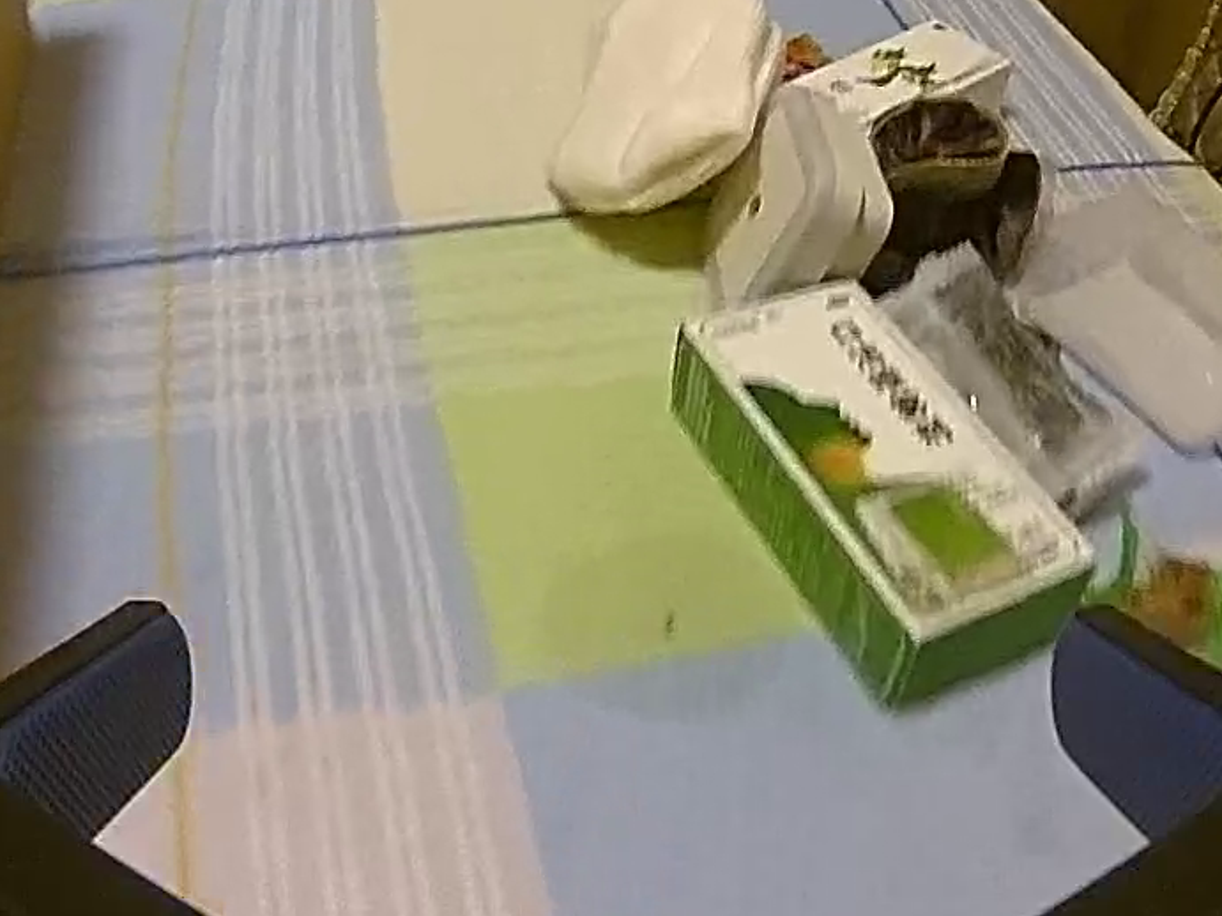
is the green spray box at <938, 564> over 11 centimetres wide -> no
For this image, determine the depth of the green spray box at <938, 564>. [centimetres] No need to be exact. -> Estimated at 29 centimetres.
